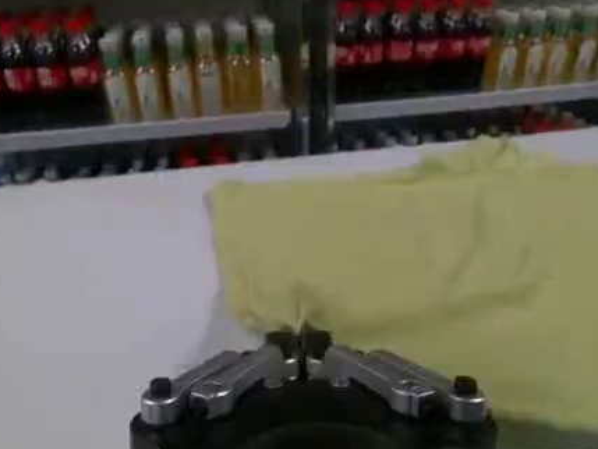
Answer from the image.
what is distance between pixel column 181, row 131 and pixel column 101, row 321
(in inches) roughly 31.5 inches
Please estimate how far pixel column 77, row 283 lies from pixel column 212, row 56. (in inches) That's roughly 31.1 inches.
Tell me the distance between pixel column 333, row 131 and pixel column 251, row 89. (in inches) They're about 8.8 inches apart.
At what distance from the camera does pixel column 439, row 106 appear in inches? Depth: 47.5 inches.
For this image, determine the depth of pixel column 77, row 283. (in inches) About 15.5 inches.
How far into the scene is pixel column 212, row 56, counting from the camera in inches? Estimated at 41.3 inches.
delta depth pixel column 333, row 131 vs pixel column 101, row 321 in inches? Approximately 29.0 inches.
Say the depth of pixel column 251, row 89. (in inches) Looks like 43.5 inches.
